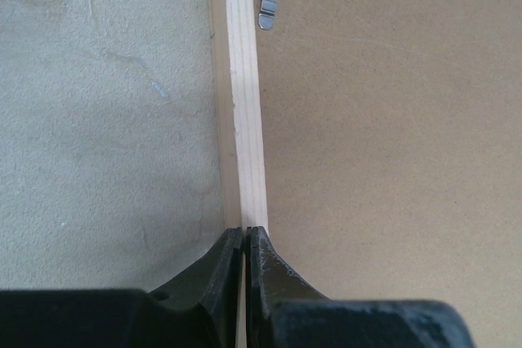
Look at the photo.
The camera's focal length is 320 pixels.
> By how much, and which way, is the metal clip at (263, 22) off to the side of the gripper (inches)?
Right 0.3 inches.
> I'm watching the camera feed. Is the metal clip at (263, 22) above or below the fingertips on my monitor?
Above.
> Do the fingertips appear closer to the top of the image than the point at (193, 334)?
Yes.
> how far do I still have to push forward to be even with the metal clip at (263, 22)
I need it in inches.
3.8 inches.
